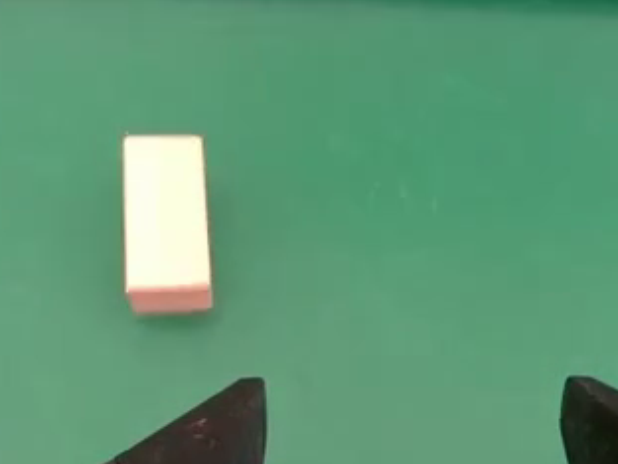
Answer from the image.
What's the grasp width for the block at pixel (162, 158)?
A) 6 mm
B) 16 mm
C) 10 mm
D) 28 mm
D
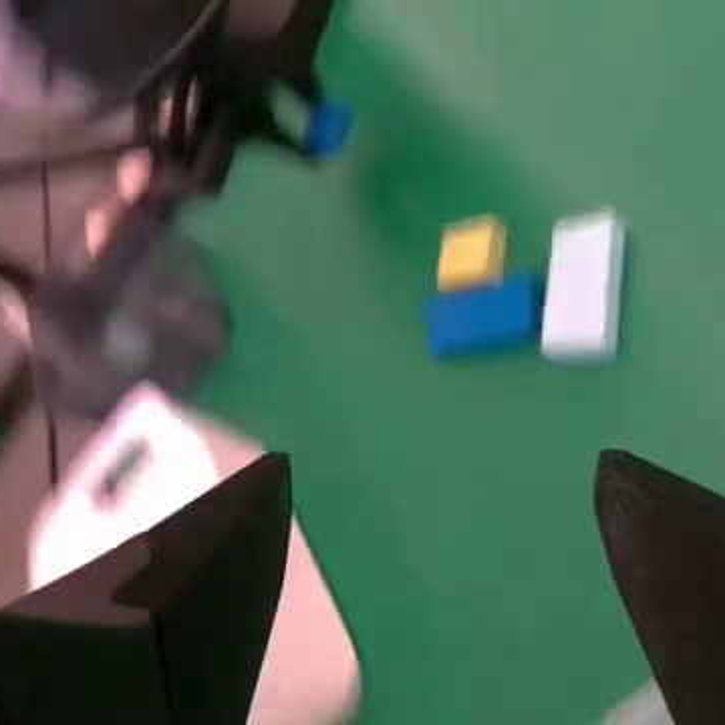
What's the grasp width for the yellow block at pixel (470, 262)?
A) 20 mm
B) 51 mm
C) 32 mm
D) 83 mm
C
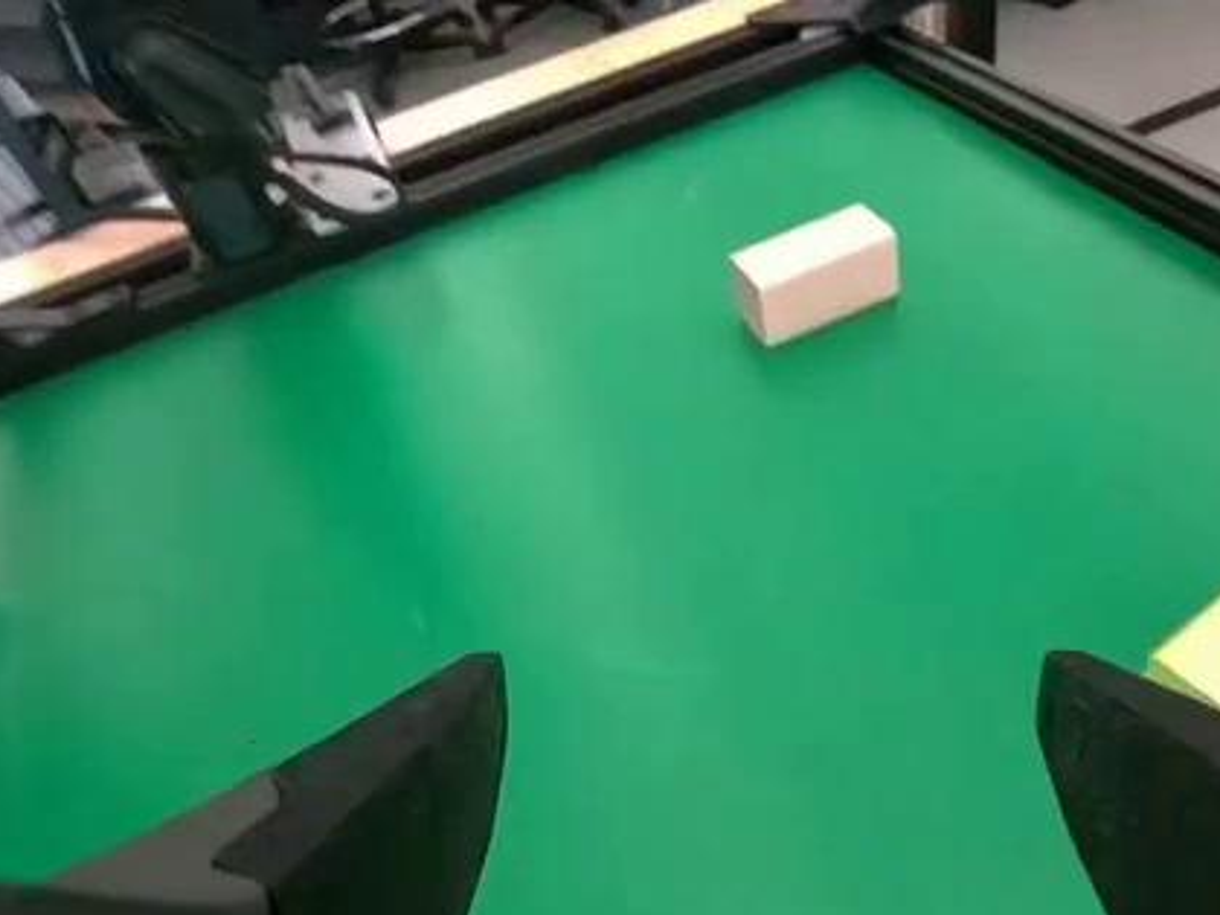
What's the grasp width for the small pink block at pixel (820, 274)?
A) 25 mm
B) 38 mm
B
